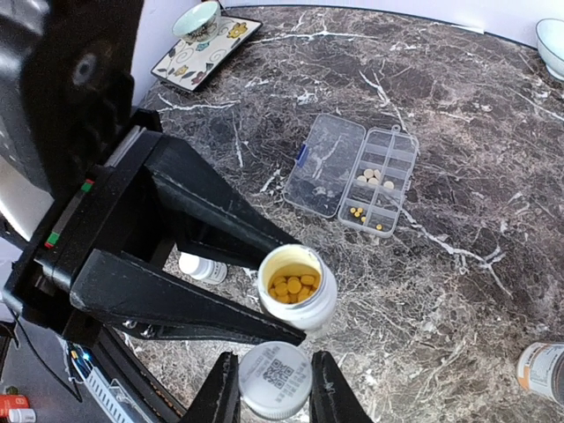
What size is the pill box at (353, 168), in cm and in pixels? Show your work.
True size ≈ 13.4 cm
Endpoints: (300, 150), (408, 188)
Size in the image = √((408 − 300)² + (188 − 150)²) = 114 px
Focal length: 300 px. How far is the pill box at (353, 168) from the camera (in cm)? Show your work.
Depth = focal length × true size ÷ size in the image = 300 × 13.4 ÷ 114 = 35.3 cm
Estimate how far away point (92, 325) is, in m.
0.104
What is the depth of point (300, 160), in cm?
36.1
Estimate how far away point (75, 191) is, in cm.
9.4
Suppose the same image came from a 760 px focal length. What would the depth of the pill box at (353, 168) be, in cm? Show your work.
Depth = focal length × true size ÷ size in the image = 760 × 13.4 ÷ 114 = 89.3 cm
